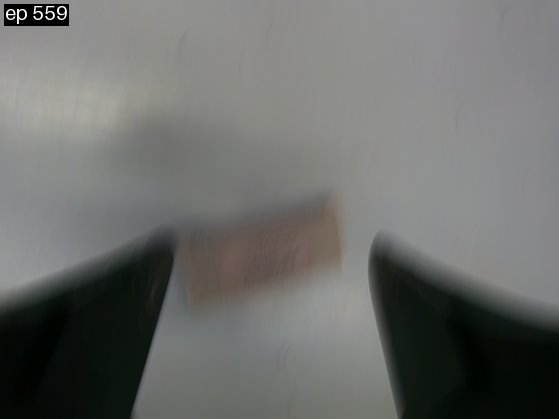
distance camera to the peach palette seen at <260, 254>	22.7 cm
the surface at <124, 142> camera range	19.6 cm
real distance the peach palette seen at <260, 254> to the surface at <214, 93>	10.0 cm
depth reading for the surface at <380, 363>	29.3 cm
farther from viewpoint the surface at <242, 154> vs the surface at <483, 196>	the surface at <483, 196>
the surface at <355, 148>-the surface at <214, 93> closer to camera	the surface at <214, 93>
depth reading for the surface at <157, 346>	22.3 cm
